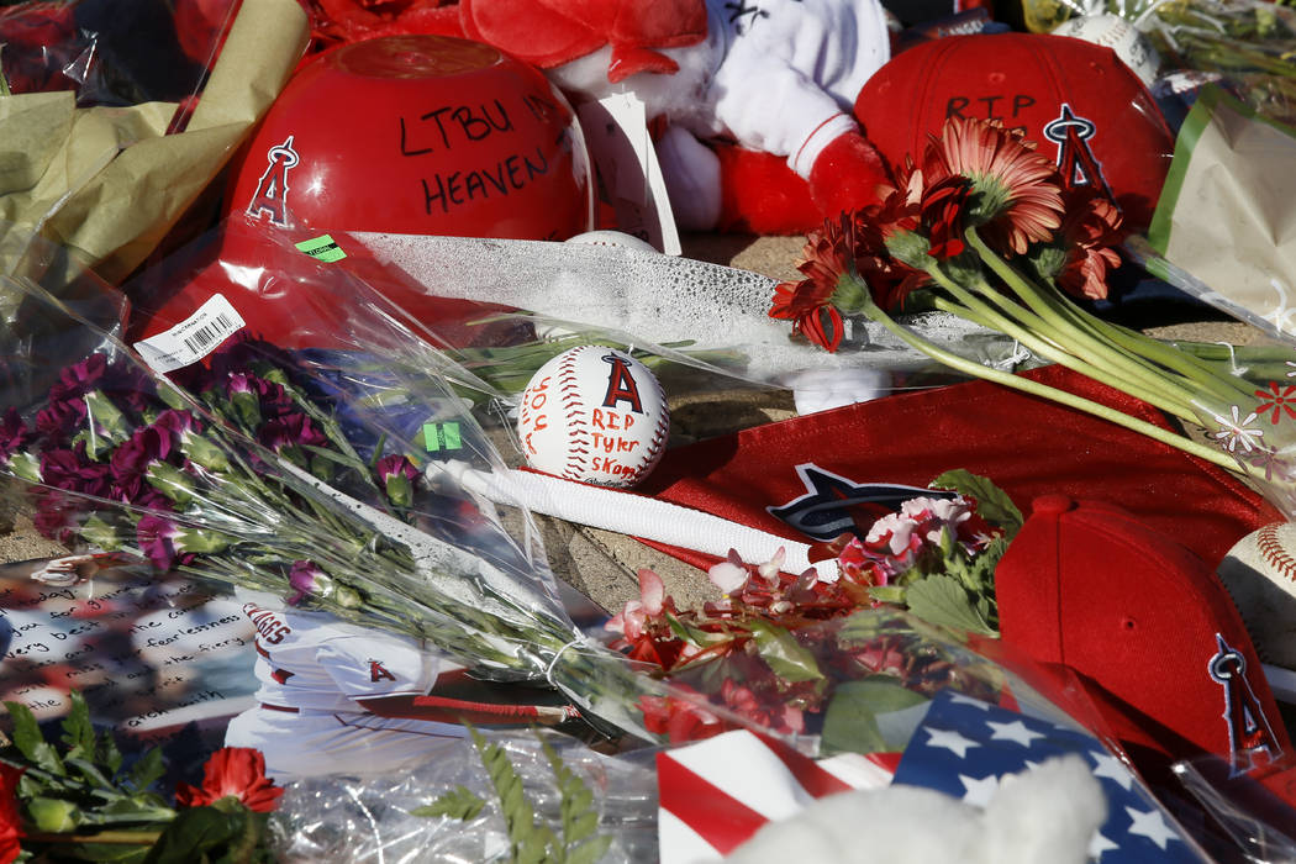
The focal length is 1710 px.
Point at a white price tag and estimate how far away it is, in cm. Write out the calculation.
Position in the image: (630, 168)
Edge pixels: (602, 99), (668, 254)
Apparent size = √((668 - 602)² + (254 - 99)²) = 168 px
True size ≈ 10.6 cm
Depth = focal length × true size / apparent size = 1710 × 10.6 / 168 = 107.9 cm
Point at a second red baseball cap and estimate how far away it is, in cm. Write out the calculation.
Position in the image: (1032, 103)
Edge pixels: (874, 74), (1171, 141)
Apparent size = √((1171 - 874)² + (141 - 74)²) = 304 px
True size ≈ 18.1 cm
Depth = focal length × true size / apparent size = 1710 × 18.1 / 304 = 101.8 cm
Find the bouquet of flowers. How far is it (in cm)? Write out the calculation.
Position in the image: (832, 627)
Edge pixels: (642, 701), (1018, 526)
Apparent size = √((1018 - 642)² + (701 - 526)²) = 415 px
True size ≈ 15.8 cm
Depth = focal length × true size / apparent size = 1710 × 15.8 / 415 = 65.1 cm
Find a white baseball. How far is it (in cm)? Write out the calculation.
Position in the image: (594, 417)
Edge pixels: (520, 407), (669, 427)
Apparent size = √((669 - 520)² + (427 - 407)²) = 150 px
True size ≈ 7.4 cm
Depth = focal length × true size / apparent size = 1710 × 7.4 / 150 = 84.4 cm
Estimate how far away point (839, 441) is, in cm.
91.8
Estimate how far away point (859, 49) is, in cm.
113.5
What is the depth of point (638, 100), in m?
1.072
